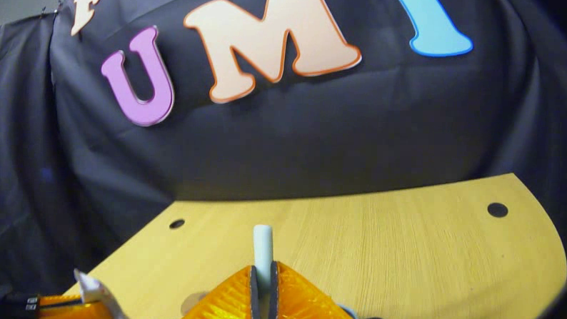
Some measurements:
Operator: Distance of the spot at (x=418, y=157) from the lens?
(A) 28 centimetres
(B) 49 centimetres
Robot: B
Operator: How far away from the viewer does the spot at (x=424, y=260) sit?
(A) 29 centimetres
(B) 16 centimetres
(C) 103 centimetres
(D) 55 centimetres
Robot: A
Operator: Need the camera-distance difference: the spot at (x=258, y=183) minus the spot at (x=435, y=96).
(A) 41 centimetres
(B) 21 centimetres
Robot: B
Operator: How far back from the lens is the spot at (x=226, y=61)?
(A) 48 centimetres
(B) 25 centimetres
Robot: A
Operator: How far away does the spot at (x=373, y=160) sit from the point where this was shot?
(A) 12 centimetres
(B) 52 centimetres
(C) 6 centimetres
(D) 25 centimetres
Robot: B
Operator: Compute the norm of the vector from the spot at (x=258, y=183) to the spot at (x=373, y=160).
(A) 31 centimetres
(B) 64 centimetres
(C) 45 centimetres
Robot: A
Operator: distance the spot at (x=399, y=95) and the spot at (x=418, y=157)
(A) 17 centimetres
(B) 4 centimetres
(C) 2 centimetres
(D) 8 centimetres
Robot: A
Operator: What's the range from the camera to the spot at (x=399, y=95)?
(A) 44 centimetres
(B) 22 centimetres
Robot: A
